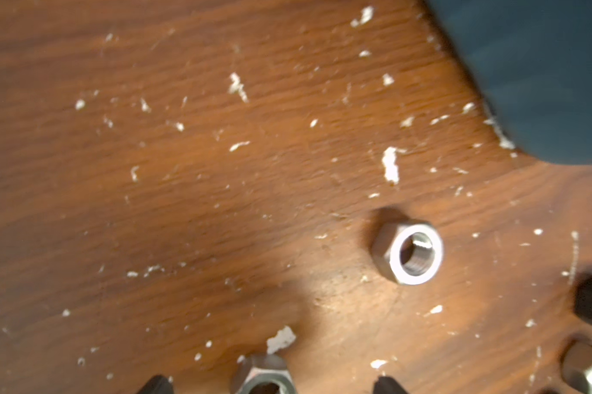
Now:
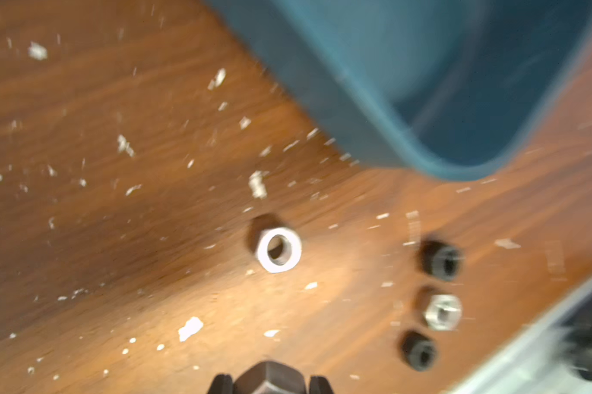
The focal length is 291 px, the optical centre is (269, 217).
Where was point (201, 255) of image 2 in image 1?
[308, 246]
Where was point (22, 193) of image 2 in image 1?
[105, 129]
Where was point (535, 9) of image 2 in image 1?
out of view
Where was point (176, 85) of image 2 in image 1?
[309, 16]
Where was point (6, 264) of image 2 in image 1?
[73, 217]
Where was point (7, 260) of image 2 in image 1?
[75, 212]
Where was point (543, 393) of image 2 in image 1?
out of view
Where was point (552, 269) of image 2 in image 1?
out of view
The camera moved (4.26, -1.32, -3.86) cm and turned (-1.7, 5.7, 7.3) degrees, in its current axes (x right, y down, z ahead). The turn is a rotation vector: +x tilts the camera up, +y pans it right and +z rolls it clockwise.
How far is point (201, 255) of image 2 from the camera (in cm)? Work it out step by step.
In image 1: (308, 246)
Lens distortion: small
Without the rotation = (308, 246) rotated by (1.7, -5.7, -7.3) degrees = (282, 234)
Parallax in x = 282 - 201 = 81 px
Pixels from centre = 282 - 269 = 13 px
Depth = (focal length * move right - pixels from centre * move ahead) / parallax = (291 * 4.26 - 13 * (-3.86)) / 81 = (1239.66 - (-50.18)) / 81 = 1289.84 / 81 = 15.9 cm
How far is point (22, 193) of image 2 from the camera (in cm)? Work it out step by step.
In image 1: (105, 129)
Lens distortion: small
Without the rotation = (105, 129) rotated by (1.7, -5.7, -7.3) degrees = (51, 138)
Parallax in y = 138 - 193 = -55 px
Pixels from centre = 138 - 217 = -79 px
Depth = (focal length * move down - pixels from centre * move ahead) / parallax = (291 * (-1.32) - (-79) * (-3.86)) / (-55) = (-384.12 - 304.94) / (-55) = -689.06 / (-55) = 12.5 cm
